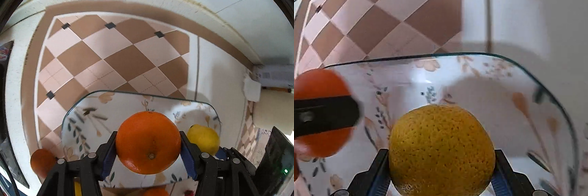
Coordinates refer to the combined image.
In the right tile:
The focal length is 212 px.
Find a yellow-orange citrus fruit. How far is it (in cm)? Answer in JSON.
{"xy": [441, 155], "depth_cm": 8.2}
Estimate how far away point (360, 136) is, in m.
0.19
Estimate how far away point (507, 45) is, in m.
0.15
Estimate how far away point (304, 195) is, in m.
0.25
